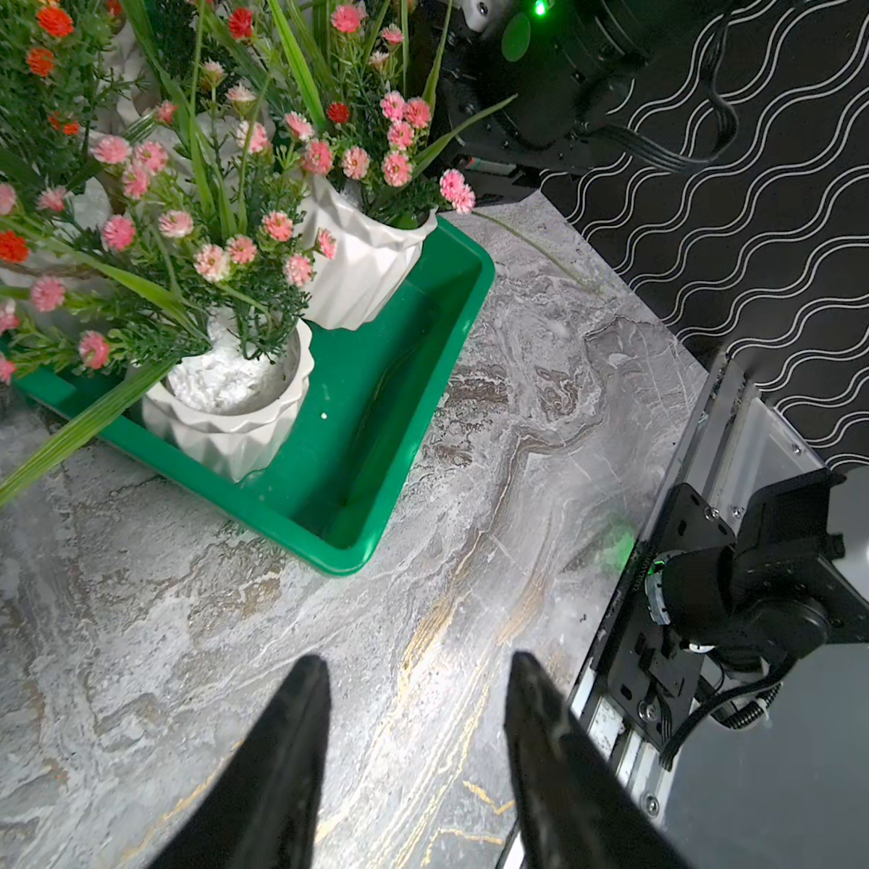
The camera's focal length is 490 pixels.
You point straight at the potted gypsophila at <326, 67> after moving 4.1 centimeters to the left and 11.7 centimeters up.
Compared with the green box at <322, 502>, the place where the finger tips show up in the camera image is lower.
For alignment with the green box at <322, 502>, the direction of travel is left.
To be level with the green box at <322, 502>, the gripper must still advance 18.7 centimeters.
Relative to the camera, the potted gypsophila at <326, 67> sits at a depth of 21.2 centimeters.
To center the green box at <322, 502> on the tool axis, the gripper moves 6.2 centimeters to the left and 9.8 centimeters down.
